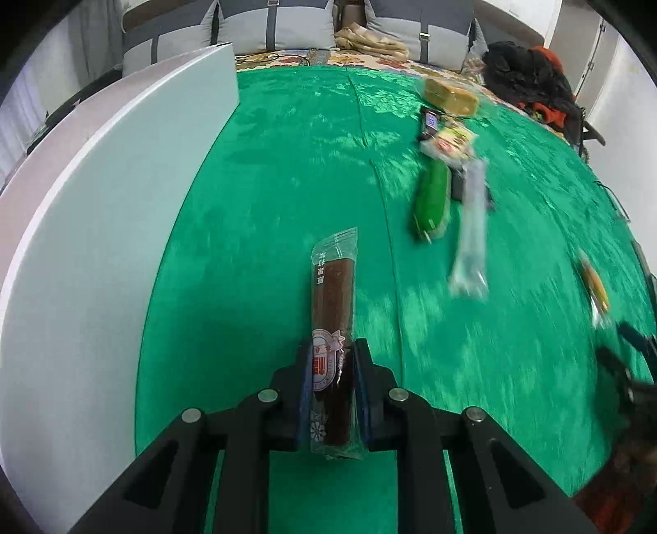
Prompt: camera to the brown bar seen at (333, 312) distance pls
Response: 4.8 inches

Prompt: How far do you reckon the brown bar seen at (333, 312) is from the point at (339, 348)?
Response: 0.7 inches

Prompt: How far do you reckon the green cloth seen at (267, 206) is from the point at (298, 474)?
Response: 7.0 inches

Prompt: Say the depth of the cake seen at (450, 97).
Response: 10.7 inches

